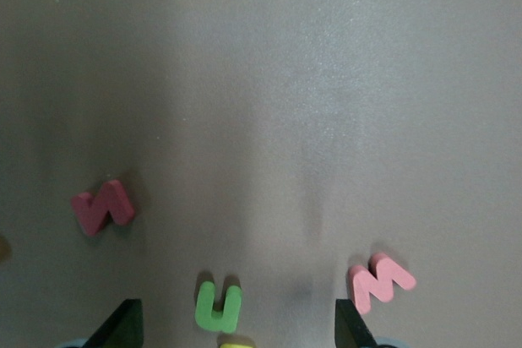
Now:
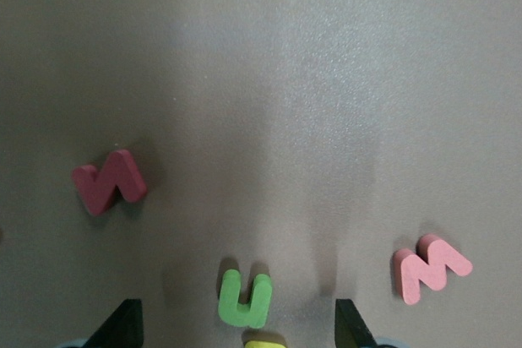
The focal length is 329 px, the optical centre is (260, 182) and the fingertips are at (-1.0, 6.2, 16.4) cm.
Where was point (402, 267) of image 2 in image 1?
[354, 281]
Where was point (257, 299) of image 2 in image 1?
[228, 307]
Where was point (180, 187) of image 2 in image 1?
[163, 211]
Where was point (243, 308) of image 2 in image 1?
[217, 315]
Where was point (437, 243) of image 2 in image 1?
[384, 261]
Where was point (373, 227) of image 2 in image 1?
[331, 246]
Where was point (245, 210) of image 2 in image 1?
[220, 231]
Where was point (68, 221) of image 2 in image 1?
[67, 240]
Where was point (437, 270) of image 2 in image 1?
[385, 284]
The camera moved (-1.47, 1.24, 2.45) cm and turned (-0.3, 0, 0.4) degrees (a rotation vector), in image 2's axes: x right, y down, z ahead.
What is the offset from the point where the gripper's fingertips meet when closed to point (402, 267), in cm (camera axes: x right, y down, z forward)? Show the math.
Same point in image 1: (354, 281)
Lens distortion: small
Without the rotation = (354, 281) rotated by (0.3, 0, -0.4) degrees = (355, 278)
Shift in x = 355 − 402 = -47 px
Pixels from centre = 355 − 260 = 95 px
Depth = (focal length × move right − pixels from centre × move ahead) / shift = (329 × (-1.47) − 95 × 2.45) / (-47) = (-483.63 − 232.75) / (-47) = -716.38 / (-47) = 15.2 cm
Right of the camera = (x − centre x) × depth / focal length = (402 − 260) × 15.2 / 329 = 6.6 cm
Down from the camera = (y − centre y) × depth / focal length = (267 − 182) × 15.2 / 329 = 3.9 cm
Offset = (right, down, depth) − fingertips = (6.6, 3.9, 15.2) − (-1.0, 6.2, 16.4) = (7.6, -2.3, -1.2) cm
Between the fingers? no
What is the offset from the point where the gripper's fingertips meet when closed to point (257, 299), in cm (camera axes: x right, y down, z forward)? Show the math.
Same point in image 1: (228, 307)
Lens distortion: small
Without the rotation = (228, 307) rotated by (0.3, 0, -0.4) degrees = (229, 305)
Shift in x = 229 − 257 = -28 px
Pixels from centre = 229 − 260 = -31 px
Depth = (focal length × move right − pixels from centre × move ahead) / shift = (329 × (-1.47) − (-31) × 2.45) / (-28) = (-483.63 − (-75.95)) / (-28) = -407.68 / (-28) = 14.6 cm
Right of the camera = (x − centre x) × depth / focal length = (257 − 260) × 14.6 / 329 = -0.1 cm
Down from the camera = (y − centre y) × depth / focal length = (299 − 182) × 14.6 / 329 = 5.2 cm
Offset = (right, down, depth) − fingertips = (-0.1, 5.2, 14.6) − (-1.0, 6.2, 16.4) = (0.9, -1.0, -1.8) cm
Between the fingers? maybe
